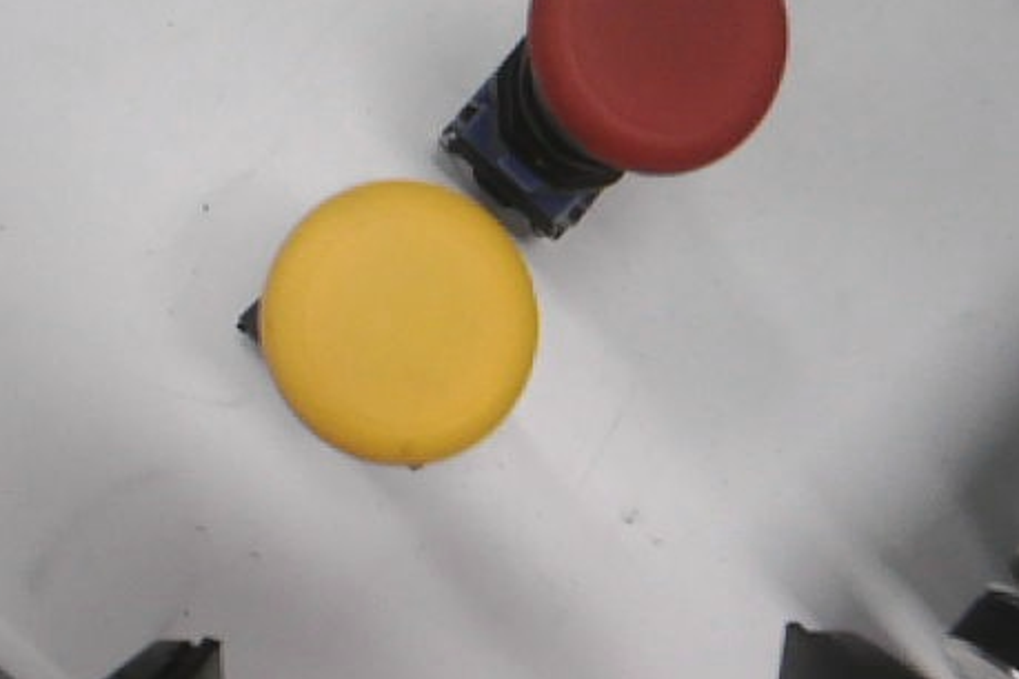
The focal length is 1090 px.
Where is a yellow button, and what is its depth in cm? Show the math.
Position in the image: (396, 305)
Opposite edges: (337, 446), (462, 196)
Apparent size = √((462 - 337)² + (446 - 196)²) = 280 px
Actual size ≈ 3.9 cm
Depth = focal length · actual size / apparent size = 1090 · 3.9 / 280 = 15.2 cm
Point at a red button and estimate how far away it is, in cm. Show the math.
Position in the image: (658, 67)
Opposite edges: (533, 73), (782, 73)
Apparent size = 782 - 533 = 249 px
Actual size ≈ 3.6 cm
Depth = focal length · actual size / apparent size = 1090 · 3.6 / 249 = 15.8 cm
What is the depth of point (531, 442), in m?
0.230
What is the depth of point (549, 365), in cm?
23.0
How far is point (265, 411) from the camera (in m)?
0.218
